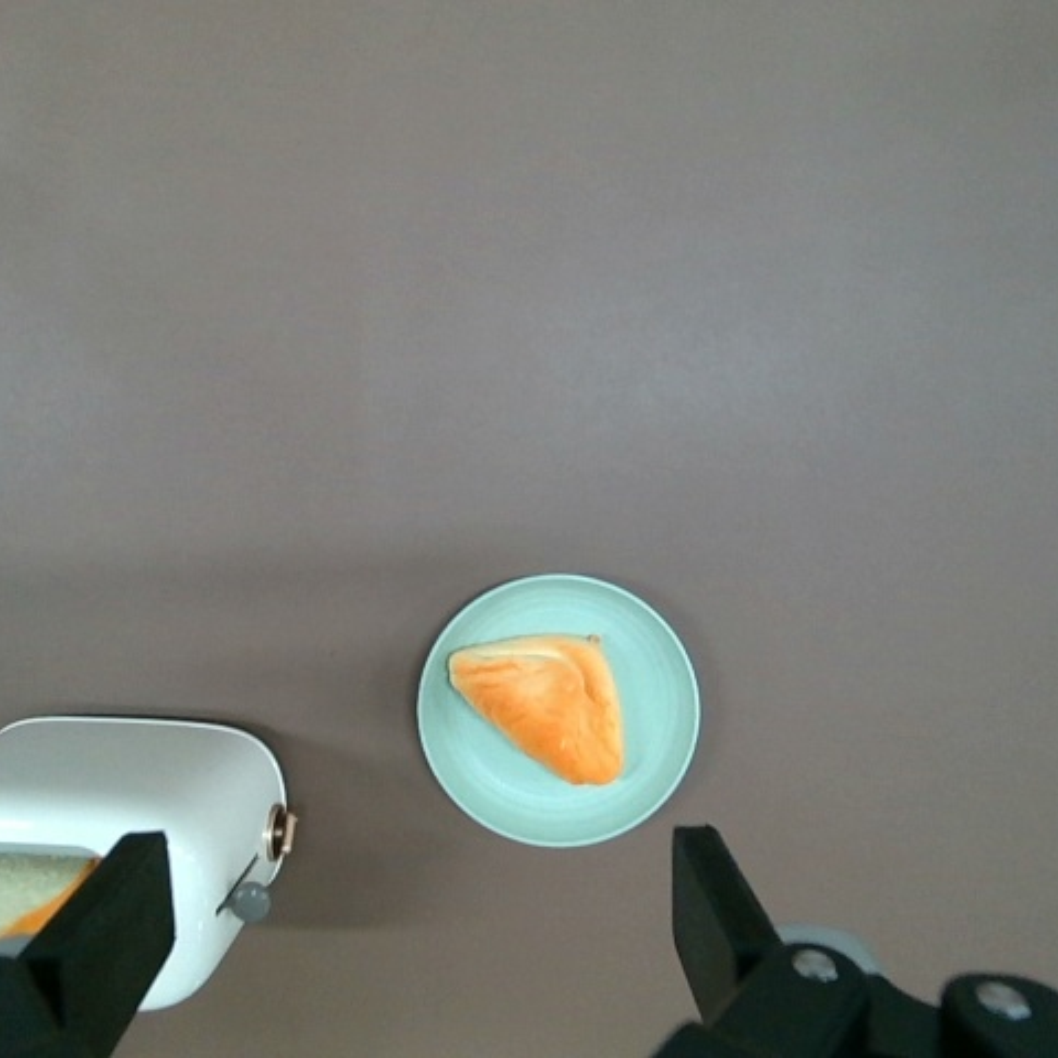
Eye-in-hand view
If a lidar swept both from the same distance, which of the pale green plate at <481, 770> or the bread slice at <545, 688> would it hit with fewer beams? the bread slice
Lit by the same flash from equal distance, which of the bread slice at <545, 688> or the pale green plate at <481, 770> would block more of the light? the pale green plate
